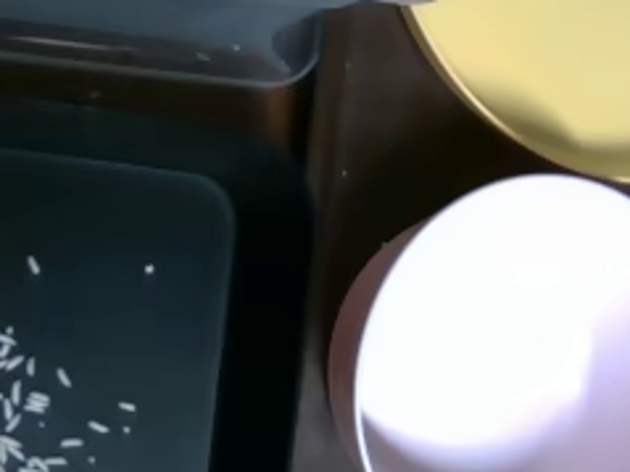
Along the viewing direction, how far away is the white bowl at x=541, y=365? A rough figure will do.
0.30 metres
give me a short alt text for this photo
a black tray with small white grains beside a round white-lined container and a yellow round object.
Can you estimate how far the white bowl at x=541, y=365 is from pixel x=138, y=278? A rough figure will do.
0.14 metres
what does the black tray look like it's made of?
probably plastic
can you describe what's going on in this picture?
it's a close-up of a dark surface with a black tray on the left holding a scatter of small white grain-like bits. on the right there's a round container with a bright white inside, and part of a round yellow object shows in the top corner. nothing seems to be gripping anything.
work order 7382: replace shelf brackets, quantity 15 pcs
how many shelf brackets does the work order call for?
the work order calls for 15 pcs.
